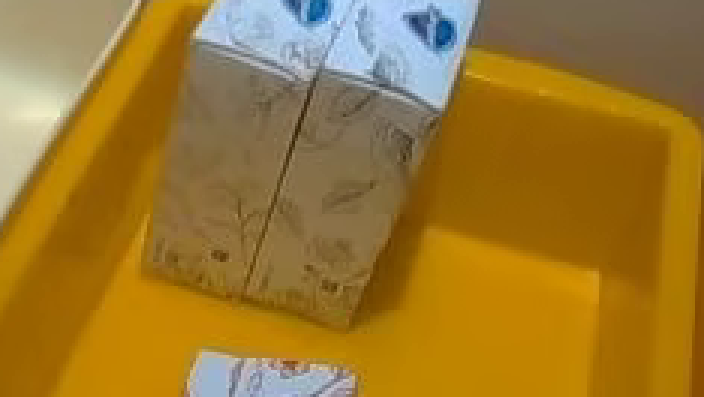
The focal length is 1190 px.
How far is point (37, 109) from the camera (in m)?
0.440
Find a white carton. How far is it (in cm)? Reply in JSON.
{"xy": [260, 43], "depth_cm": 31.9}
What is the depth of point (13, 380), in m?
0.317
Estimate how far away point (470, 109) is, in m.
0.384
